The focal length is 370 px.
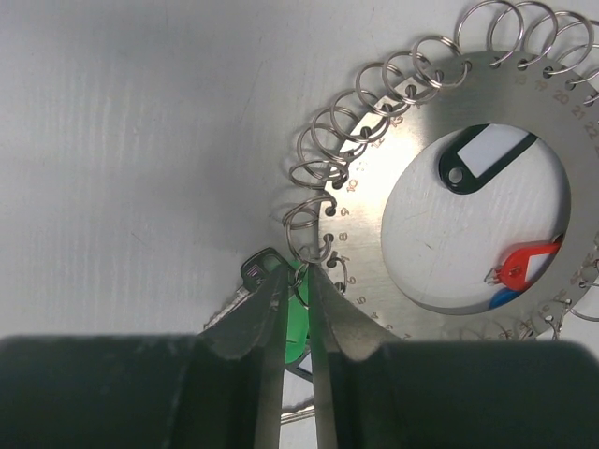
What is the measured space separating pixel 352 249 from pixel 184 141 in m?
0.08

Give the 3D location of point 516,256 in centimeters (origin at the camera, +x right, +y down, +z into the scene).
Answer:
(10.0, 1.3, 16.8)

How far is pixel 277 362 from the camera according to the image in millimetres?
97

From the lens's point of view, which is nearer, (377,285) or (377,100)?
(377,100)

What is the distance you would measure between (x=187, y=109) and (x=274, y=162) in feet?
0.12

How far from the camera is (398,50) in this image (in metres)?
0.14

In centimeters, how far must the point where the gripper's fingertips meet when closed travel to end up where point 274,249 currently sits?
1.4

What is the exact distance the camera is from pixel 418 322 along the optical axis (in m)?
0.17

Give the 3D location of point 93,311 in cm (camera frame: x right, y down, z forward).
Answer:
(-8.6, 3.4, 15.0)

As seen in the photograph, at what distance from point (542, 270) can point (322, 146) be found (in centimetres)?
12.3

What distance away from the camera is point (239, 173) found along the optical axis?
142 mm

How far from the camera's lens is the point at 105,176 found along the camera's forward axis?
0.445 feet

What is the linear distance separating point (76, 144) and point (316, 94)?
9.0 centimetres

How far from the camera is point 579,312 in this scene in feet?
0.60

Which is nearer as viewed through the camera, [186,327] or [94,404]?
[94,404]

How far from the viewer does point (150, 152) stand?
0.444 ft

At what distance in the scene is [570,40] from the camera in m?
0.14

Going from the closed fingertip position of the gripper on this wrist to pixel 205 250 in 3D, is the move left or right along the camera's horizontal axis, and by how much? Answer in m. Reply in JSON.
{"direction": "left", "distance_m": 0.037}

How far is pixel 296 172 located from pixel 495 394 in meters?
0.12

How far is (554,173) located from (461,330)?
83 mm

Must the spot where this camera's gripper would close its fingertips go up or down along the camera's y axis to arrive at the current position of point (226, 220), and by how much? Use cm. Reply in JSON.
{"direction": "up", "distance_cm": 2.1}

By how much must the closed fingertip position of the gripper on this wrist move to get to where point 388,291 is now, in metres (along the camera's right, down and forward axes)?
(0.041, 0.010, 0.016)

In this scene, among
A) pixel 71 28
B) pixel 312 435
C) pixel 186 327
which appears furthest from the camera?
pixel 312 435

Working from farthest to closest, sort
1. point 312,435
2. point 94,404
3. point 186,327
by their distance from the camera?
point 312,435 > point 186,327 > point 94,404

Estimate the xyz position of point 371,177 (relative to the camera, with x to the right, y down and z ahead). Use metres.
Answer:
(0.029, -0.021, 0.149)

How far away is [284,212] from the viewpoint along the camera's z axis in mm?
148

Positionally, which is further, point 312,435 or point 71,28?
point 312,435
